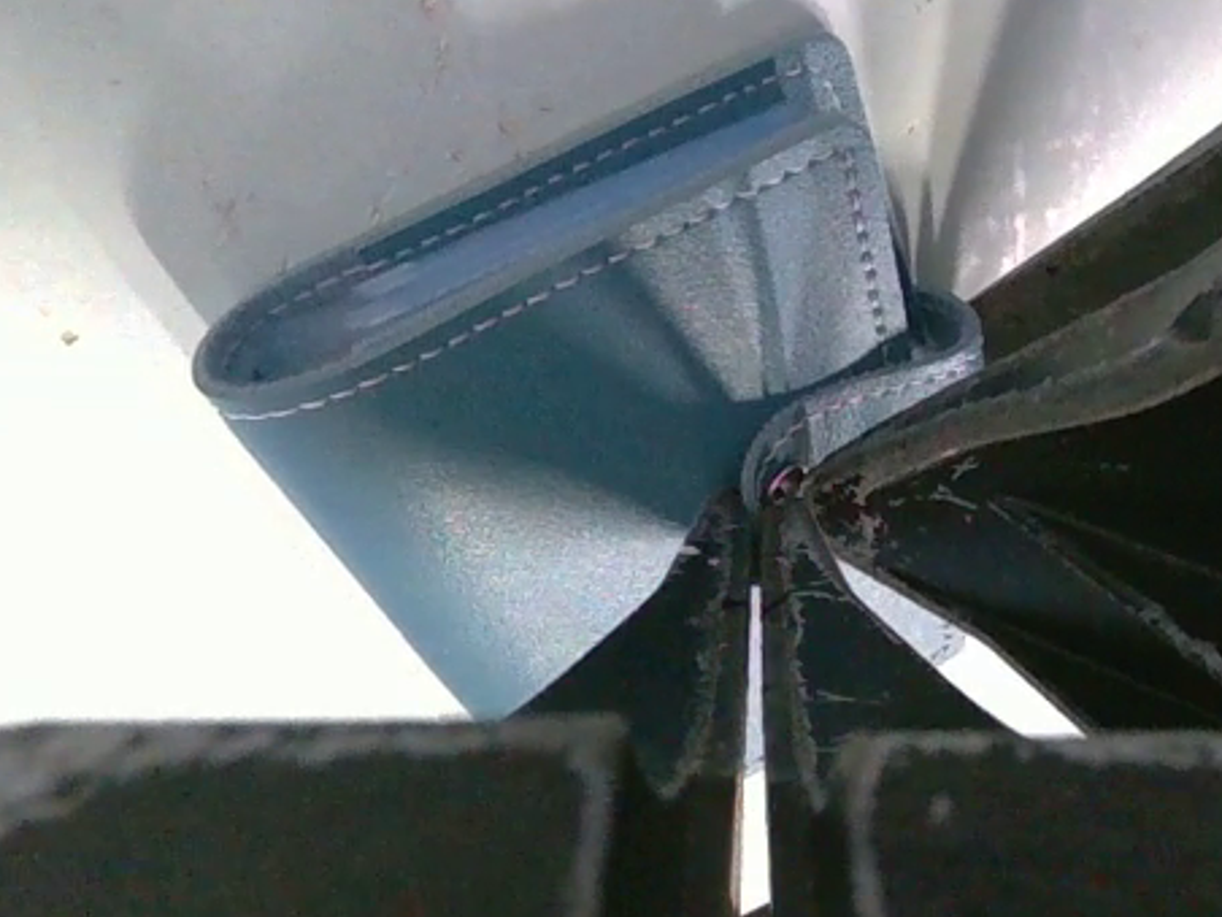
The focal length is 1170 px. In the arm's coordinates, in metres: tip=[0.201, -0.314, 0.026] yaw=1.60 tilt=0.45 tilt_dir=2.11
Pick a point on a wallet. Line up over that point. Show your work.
Wallet: pixel (560, 361)
Where the gripper would land: (709, 438)
Error right in the image: about -0.022 m
Error up in the image: about 0.033 m
Image right, in the arm's axes = (cos(yaw), sin(yaw)) = (cos(1.60), sin(1.60)) = (-0.029, 1.000)
Image up, in the arm's axes = (-sin(yaw), cos(yaw)) = (-1.000, -0.029)
Move = error right * image right + error up * image up = -0.022 * (-0.029, 1.000) + 0.033 * (-1.000, -0.029) = (-0.032, -0.023) m
Goal = tip + move = (0.201, -0.314) + (-0.032, -0.023) = (0.169, -0.337) m
Distance to move = sqrt((-0.032)^2 + (-0.023)^2) = 0.039 m
Lined up to begin with (within 0.02 m)? 0.039 >= 0.02, so no
